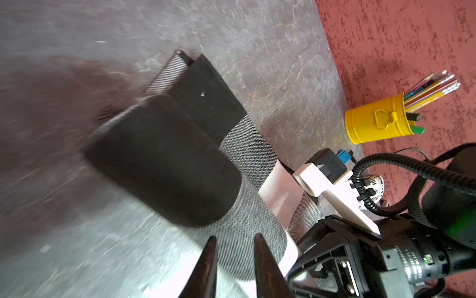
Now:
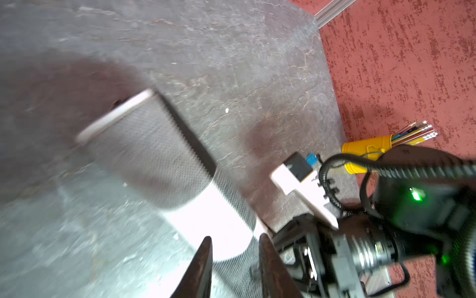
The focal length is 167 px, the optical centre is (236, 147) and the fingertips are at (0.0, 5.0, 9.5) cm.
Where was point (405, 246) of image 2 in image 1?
[459, 258]
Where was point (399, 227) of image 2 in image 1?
[458, 241]
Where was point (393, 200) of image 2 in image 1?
[454, 212]
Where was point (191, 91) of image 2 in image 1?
[136, 81]
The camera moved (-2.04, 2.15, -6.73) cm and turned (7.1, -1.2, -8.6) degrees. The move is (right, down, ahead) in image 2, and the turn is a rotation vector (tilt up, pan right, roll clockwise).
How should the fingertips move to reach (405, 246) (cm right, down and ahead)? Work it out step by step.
Same point in image 1: (459, 258)
Lens distortion: small
With the camera's turn undone = (459, 258) rotated by (-7.1, 1.2, 8.6) degrees = (472, 334)
Disparity in y = 334 - 246 = 88 px
Pixels from centre = 334 - 147 = 187 px
Depth = (focal length * move down - pixels from centre * move ahead) / disparity = (167 * 2.15 - 187 * (-6.73)) / 88 = (359.05 - (-1258.51)) / 88 = 1617.56 / 88 = 18.4 cm
Right of the camera ~ 18.7 cm
Down from the camera ~ 10.2 cm
Offset = (right, down, depth) - fingertips = (18.7, 10.2, 18.4) - (0.0, 5.0, 9.5) = (18.7, 5.2, 8.9) cm
Would closing now pinch that exact spot? no
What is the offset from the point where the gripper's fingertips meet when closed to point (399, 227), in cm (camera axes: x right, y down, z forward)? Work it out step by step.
Same point in image 1: (458, 241)
Lens distortion: small
With the camera's turn undone = (458, 241) rotated by (-7.1, 1.2, 8.6) degrees = (471, 312)
Disparity in y = 312 - 227 = 85 px
Pixels from centre = 312 - 147 = 165 px
Depth = (focal length * move down - pixels from centre * move ahead) / disparity = (167 * 2.15 - 165 * (-6.73)) / 85 = (359.05 - (-1110.45)) / 85 = 1469.5 / 85 = 17.3 cm
Right of the camera ~ 16.9 cm
Down from the camera ~ 7.8 cm
Offset = (right, down, depth) - fingertips = (16.9, 7.8, 17.3) - (0.0, 5.0, 9.5) = (16.9, 2.8, 7.8) cm
Would closing now pinch that exact spot? no
